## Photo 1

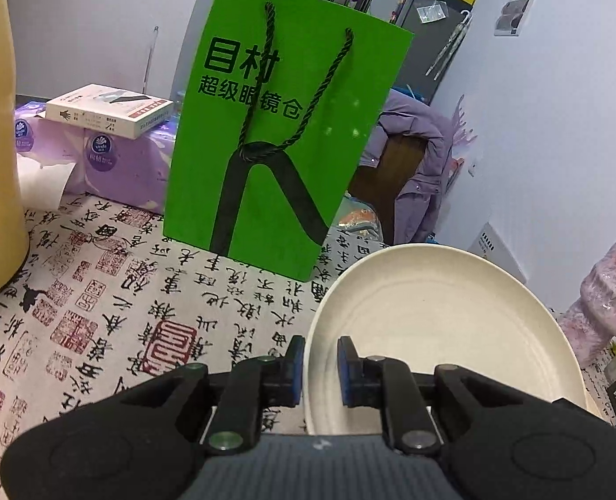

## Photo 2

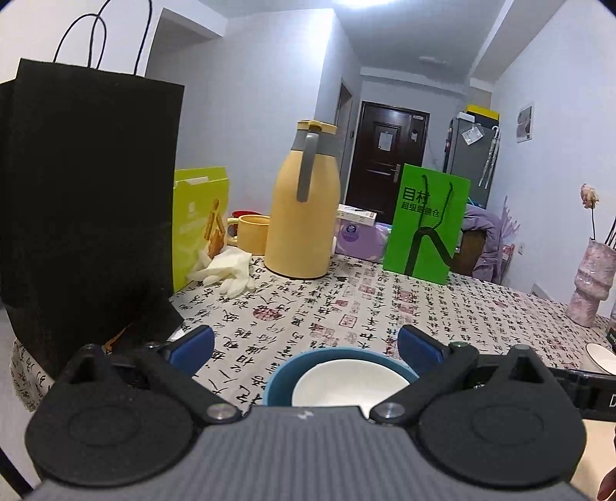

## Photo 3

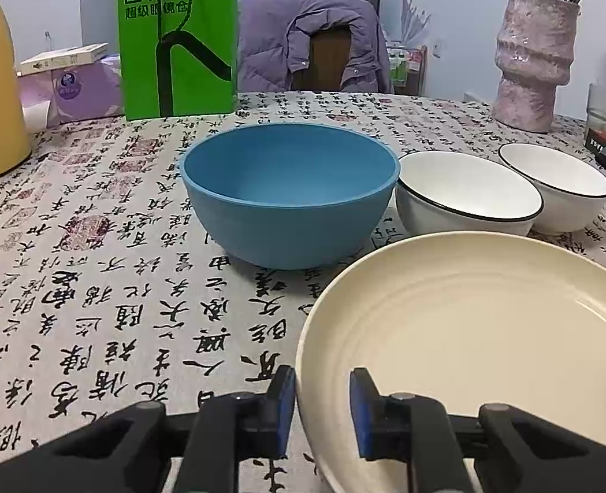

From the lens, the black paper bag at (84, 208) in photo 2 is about 23.5 cm away.
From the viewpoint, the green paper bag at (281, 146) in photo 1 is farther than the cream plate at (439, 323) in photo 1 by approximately 5.8 cm.
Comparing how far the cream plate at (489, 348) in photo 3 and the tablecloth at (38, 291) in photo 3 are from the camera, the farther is the tablecloth.
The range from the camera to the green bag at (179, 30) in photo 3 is 56.0 cm.
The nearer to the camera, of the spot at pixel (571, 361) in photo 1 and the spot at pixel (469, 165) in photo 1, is the spot at pixel (571, 361) in photo 1.
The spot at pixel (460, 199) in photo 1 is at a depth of 168.7 cm.
